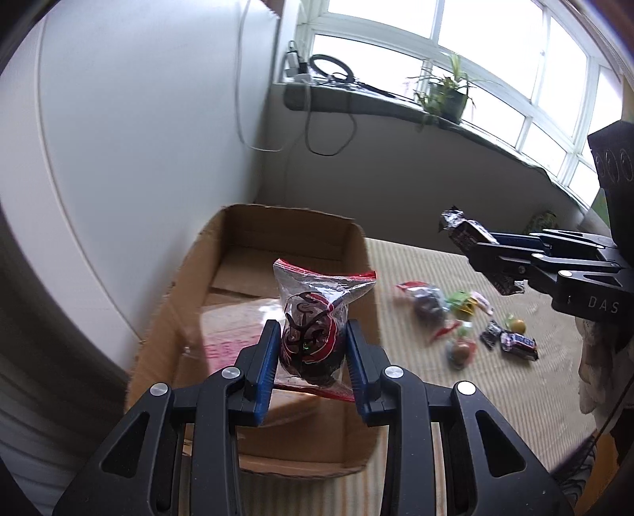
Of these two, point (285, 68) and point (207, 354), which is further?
point (285, 68)

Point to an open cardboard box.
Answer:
(357, 246)

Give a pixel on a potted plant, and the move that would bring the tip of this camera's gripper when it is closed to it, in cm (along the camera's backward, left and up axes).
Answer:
(444, 95), offset (-35.2, -36.5, 49.9)

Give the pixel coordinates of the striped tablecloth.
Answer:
[515,397]

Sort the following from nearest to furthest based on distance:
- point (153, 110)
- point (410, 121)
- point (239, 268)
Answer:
point (153, 110)
point (239, 268)
point (410, 121)

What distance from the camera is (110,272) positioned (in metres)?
0.137

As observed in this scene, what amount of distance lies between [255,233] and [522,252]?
281 millimetres

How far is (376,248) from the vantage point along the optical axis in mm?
354

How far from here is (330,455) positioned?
0.500 ft

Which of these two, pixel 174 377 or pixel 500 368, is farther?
pixel 500 368

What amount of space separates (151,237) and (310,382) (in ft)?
0.637

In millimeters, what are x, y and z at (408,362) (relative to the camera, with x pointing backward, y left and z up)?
(-227, -101, -104)

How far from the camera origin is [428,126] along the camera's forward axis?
1.837ft

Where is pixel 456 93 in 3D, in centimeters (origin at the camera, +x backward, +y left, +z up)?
(-49.3, -42.4, 50.2)

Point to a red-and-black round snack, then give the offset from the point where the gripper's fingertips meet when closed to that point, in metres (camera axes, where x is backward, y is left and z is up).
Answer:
[311, 341], offset (0.033, 0.000, 0.003)

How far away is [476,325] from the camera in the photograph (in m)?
0.273

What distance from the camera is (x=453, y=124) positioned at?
1.783ft

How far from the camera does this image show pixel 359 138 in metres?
0.607

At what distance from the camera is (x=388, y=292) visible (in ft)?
0.973

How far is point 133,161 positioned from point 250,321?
0.168 meters
